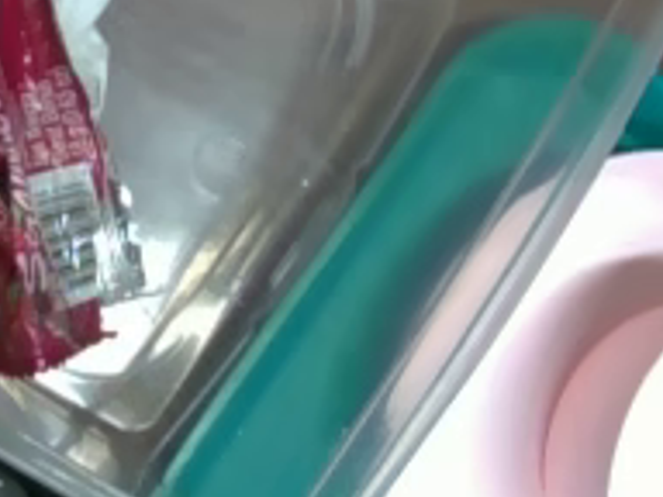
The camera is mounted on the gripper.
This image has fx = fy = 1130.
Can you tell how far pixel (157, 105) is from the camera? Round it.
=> 31 centimeters
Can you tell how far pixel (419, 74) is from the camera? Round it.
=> 33 centimeters
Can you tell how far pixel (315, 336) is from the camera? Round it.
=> 31 centimeters
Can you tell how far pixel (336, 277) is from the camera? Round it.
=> 32 centimeters
